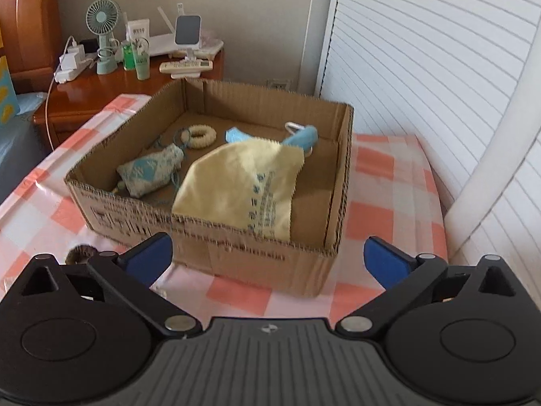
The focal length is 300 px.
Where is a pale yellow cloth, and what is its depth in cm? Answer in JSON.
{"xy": [242, 184], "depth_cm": 30.6}
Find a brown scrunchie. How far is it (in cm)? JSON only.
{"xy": [79, 253], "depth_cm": 25.0}
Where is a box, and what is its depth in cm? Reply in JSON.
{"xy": [295, 268], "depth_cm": 22.0}
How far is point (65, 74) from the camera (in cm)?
65.7
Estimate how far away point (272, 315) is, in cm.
24.2
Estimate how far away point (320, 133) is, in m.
0.42
